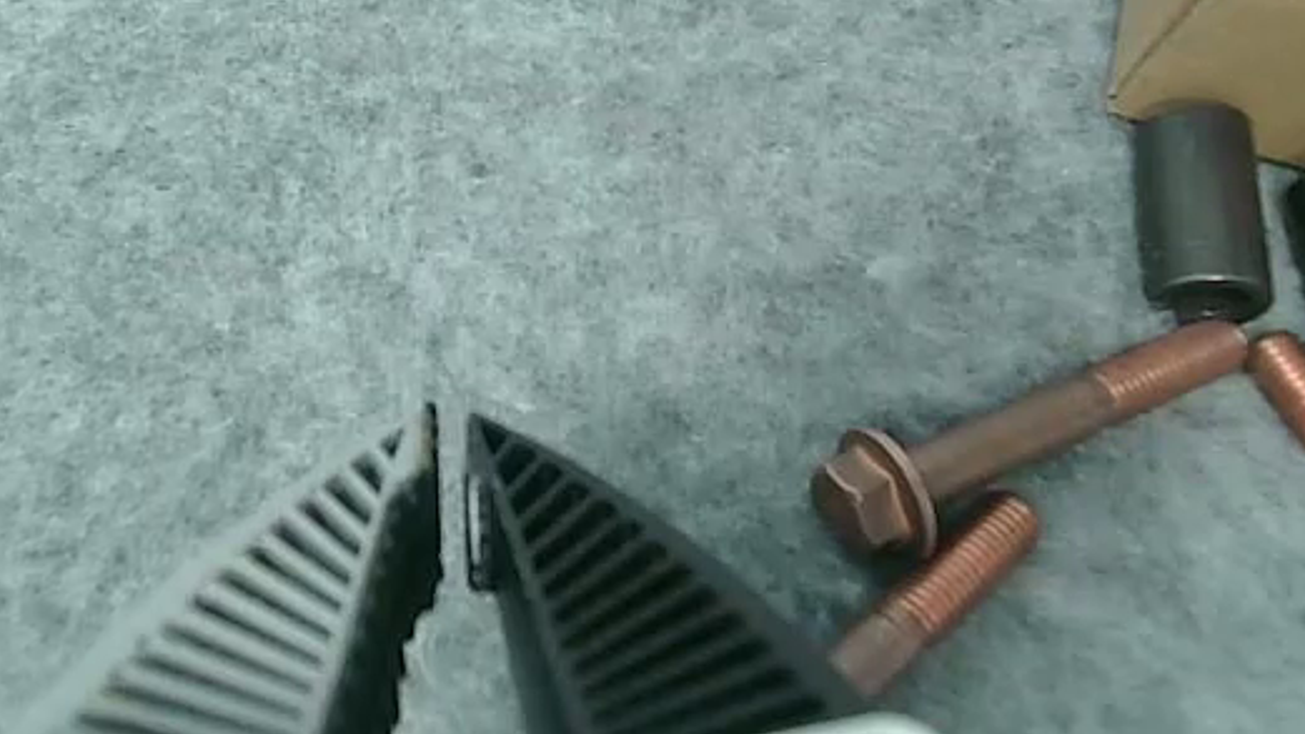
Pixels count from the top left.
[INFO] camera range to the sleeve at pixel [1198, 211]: 16.9 centimeters
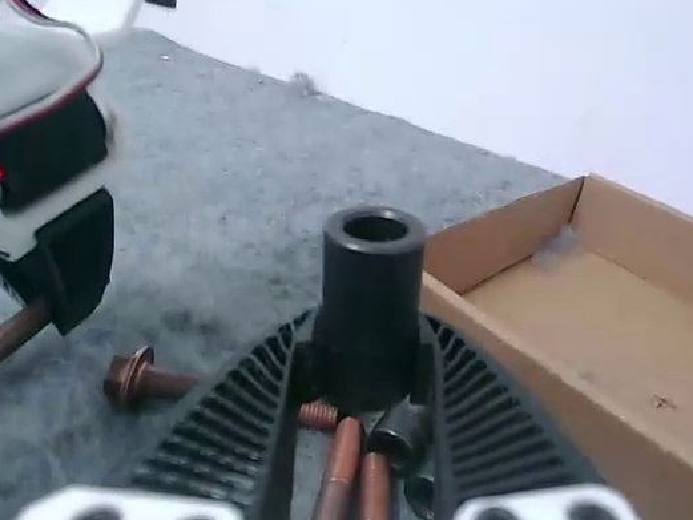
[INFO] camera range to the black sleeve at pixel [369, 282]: 10.5 centimeters
